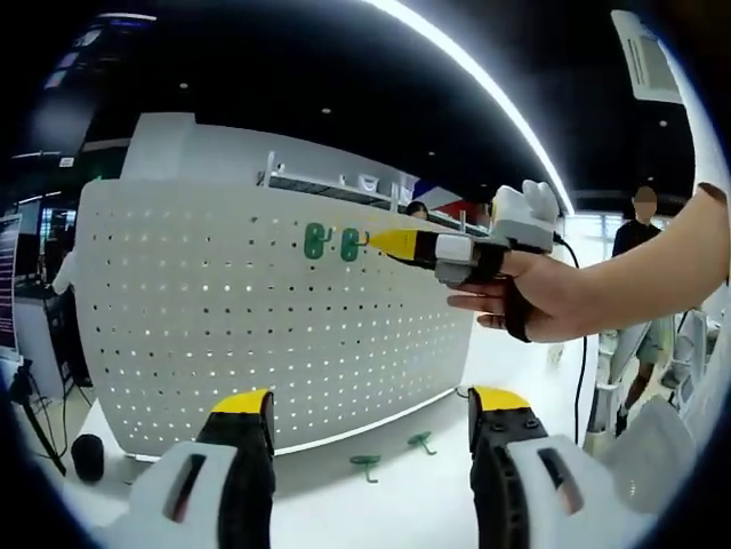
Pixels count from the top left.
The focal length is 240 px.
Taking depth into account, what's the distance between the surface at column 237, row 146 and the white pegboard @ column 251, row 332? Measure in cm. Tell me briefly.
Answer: The distance is about 286.9 cm.
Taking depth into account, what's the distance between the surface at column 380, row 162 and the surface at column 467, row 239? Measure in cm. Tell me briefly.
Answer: The distance is about 357.9 cm.
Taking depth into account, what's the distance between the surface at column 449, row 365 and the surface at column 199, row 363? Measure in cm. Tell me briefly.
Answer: The distance is about 48.0 cm.
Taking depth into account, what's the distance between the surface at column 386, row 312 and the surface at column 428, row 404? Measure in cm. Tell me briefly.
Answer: The distance is about 26.3 cm.
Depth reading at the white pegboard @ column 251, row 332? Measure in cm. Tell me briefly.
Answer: I'd estimate 25.5 cm.
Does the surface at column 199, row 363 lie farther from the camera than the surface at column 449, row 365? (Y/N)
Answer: N
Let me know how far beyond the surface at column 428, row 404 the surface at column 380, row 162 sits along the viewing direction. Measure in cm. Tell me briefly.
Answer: It's 287.4 cm deeper.
